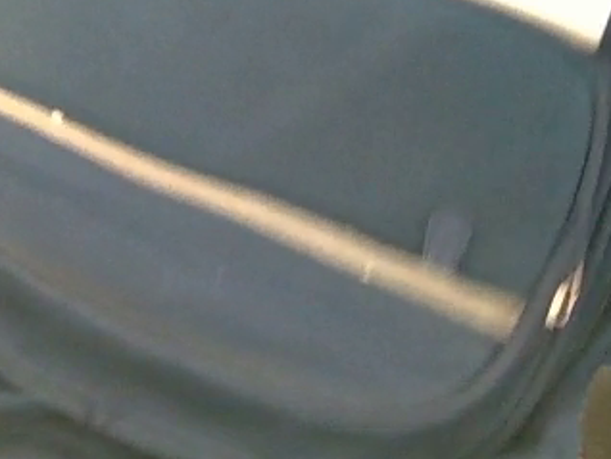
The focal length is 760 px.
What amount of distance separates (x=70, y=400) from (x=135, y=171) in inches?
3.05

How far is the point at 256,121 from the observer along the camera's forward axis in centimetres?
25.8

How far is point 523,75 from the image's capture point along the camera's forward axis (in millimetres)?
252

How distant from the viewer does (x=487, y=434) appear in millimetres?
233

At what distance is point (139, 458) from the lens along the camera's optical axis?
234 millimetres

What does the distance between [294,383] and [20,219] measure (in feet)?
0.35

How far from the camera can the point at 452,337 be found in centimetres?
23.3

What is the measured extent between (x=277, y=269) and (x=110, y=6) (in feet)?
0.40

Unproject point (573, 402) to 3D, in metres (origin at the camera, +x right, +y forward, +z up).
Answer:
(0.074, 0.233, -0.048)

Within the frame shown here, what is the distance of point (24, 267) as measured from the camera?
9.74 inches

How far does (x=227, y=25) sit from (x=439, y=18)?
0.07 m

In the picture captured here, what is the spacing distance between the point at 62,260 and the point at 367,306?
0.10 metres

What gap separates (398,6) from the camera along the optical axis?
26.7 centimetres

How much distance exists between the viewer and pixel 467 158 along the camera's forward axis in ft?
0.81

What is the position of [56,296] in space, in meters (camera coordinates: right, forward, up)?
(-0.081, 0.244, -0.022)

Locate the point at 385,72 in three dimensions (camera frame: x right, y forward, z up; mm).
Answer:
(27, 259, 54)

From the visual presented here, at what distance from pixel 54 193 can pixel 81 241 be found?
0.071ft

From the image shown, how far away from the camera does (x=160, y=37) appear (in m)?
0.27
